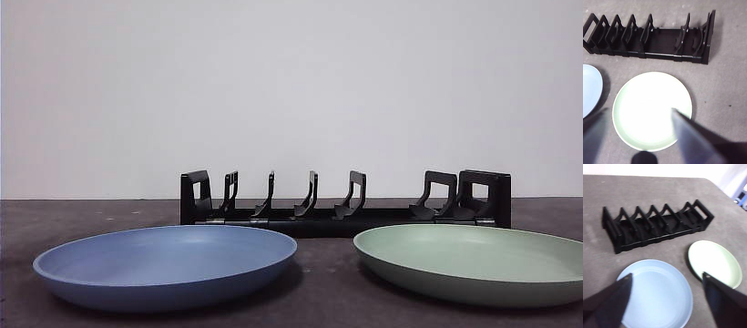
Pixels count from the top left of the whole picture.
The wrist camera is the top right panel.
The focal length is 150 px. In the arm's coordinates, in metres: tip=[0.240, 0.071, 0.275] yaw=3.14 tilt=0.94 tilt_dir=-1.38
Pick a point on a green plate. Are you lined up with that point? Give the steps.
Green plate: pixel (652, 110)
Where the gripper would land if lowered vertically: (672, 155)
Error right in the picture ≈ -0.041 m
Error up in the picture ≈ 0.106 m
Picture right, in the arm's axes = (cos(yaw), sin(yaw)) = (cos(3.14), sin(3.14)) = (-1.000, 0.002)
Picture up, in the arm's axes = (-sin(yaw), cos(yaw)) = (-0.002, -1.000)
Move = error right × picture right + error up × picture up = -0.041 × (-1.000, 0.002) + 0.106 × (-0.002, -1.000) = (0.041, -0.106) m
Goal = tip + move = (0.240, 0.071) + (0.041, -0.106) = (0.281, -0.035) m
Length of the move = √(0.041² + (-0.106)²) = 0.114 m
Lined up (within 0.02 m)? 0.114 ≥ 0.02, so no
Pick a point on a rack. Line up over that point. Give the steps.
Rack: pixel (648, 39)
Where the gripper would land if lowered vertically: (672, 155)
Error right in the picture ≈ -0.042 m
Error up in the picture ≈ 0.334 m
Picture right, in the arm's axes = (cos(yaw), sin(yaw)) = (cos(3.14), sin(3.14)) = (-1.000, 0.002)
Picture up, in the arm's axes = (-sin(yaw), cos(yaw)) = (-0.002, -1.000)
Move = error right × picture right + error up × picture up = -0.042 × (-1.000, 0.002) + 0.334 × (-0.002, -1.000) = (0.041, -0.334) m
Goal = tip + move = (0.240, 0.071) + (0.041, -0.334) = (0.281, -0.263) m
Length of the move = √(0.041² + (-0.334)²) = 0.337 m
Already lined up (within 0.02 m)? 0.337 ≥ 0.02, so no
